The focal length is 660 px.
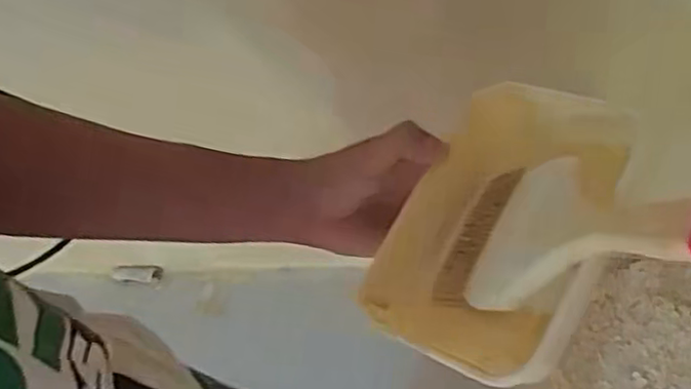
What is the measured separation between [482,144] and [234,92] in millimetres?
607

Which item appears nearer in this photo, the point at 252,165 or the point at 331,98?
the point at 252,165

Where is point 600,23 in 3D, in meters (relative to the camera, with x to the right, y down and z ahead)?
(0.299, -0.204, 0.743)

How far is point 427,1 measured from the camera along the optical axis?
2.519 ft

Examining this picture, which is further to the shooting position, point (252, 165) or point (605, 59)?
point (605, 59)

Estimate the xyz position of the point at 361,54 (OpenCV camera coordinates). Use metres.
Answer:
(0.026, -0.174, 0.858)

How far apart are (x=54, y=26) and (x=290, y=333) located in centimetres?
78.3

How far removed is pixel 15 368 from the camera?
0.31 metres

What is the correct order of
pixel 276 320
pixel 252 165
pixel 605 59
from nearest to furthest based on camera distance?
pixel 252 165 < pixel 605 59 < pixel 276 320

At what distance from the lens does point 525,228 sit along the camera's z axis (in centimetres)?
33.8

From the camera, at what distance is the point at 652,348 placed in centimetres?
114.4

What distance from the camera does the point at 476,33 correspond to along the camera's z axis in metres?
0.79

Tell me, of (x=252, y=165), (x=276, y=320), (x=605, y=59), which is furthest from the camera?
(x=276, y=320)

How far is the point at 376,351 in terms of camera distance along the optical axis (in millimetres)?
1398

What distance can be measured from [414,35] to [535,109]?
46.2cm

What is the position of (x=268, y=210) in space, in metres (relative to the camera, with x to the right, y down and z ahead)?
(-0.046, 0.012, 0.458)

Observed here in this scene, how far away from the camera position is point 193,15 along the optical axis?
0.86 m

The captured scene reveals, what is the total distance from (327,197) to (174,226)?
0.328 feet

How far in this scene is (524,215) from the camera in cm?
34.7

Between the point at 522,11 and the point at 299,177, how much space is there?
428mm

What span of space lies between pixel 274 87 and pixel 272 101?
0.02 m

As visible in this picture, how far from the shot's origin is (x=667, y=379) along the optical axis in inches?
43.68
